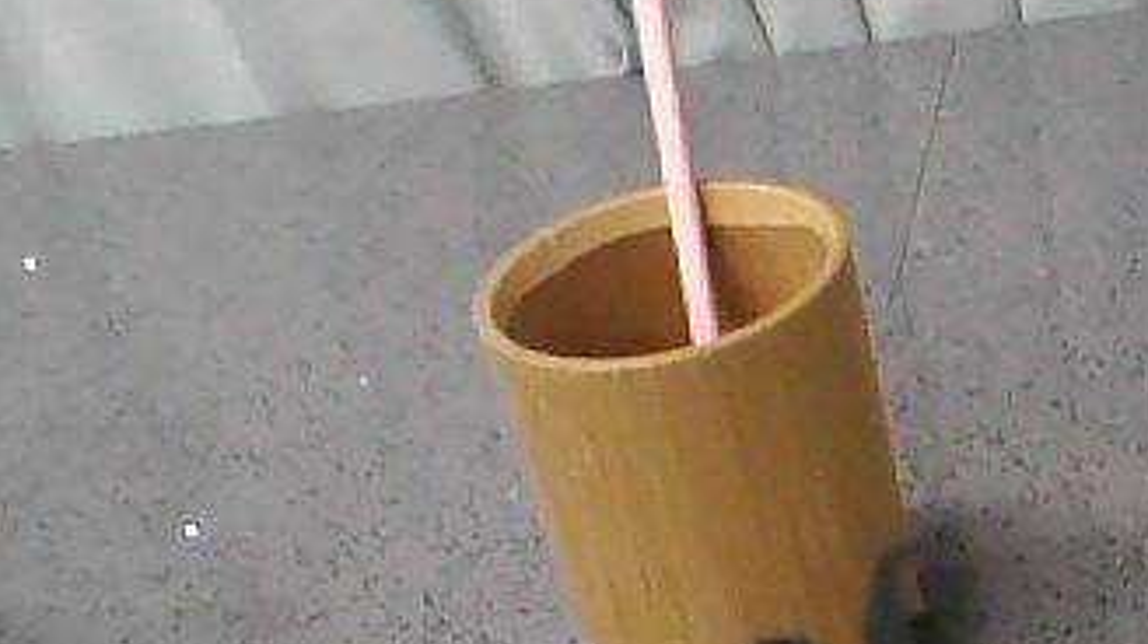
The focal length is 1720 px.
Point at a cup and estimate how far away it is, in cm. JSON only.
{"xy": [719, 502], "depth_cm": 34.8}
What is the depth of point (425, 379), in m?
0.61
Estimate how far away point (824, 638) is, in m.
0.37
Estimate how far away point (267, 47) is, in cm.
86.2
